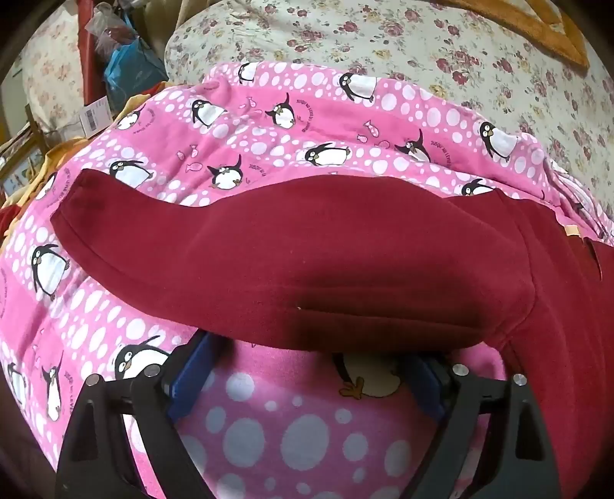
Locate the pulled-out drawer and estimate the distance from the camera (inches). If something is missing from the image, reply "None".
None
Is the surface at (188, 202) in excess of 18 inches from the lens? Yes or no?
No
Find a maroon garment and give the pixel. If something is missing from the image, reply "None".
(307, 261)
